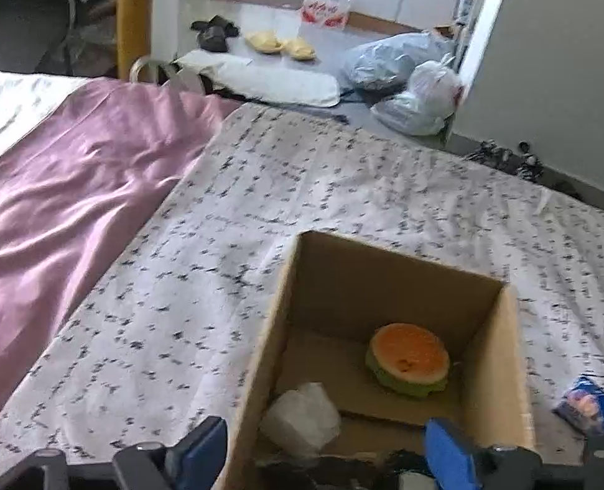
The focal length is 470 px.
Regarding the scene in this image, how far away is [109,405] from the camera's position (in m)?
0.289

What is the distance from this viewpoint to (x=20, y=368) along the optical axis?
0.970 ft

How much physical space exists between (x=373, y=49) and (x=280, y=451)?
1.643 m

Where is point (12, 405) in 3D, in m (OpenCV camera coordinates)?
(-0.208, 0.105, 0.267)

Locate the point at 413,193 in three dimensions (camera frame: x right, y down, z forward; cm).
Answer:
(13.1, -6.3, 53.7)

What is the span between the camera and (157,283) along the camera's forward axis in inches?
15.19

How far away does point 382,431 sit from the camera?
300 millimetres

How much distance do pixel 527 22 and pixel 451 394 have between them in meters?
1.332

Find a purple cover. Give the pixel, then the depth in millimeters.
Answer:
[24,248], 397 millimeters

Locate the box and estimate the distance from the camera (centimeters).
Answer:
(497, 372), 27.1 centimeters

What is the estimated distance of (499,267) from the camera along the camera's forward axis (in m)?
0.469

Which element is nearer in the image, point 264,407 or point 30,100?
point 264,407

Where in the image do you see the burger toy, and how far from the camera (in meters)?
[408, 360], 0.311 meters

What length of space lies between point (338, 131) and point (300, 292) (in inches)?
13.00

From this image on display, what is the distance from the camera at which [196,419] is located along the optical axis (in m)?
0.292

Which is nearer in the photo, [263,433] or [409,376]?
[263,433]

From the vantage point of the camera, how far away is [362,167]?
1.814ft

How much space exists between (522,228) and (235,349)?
1.264ft

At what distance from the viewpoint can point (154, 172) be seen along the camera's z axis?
1.701ft

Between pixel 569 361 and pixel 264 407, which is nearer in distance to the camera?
pixel 264 407
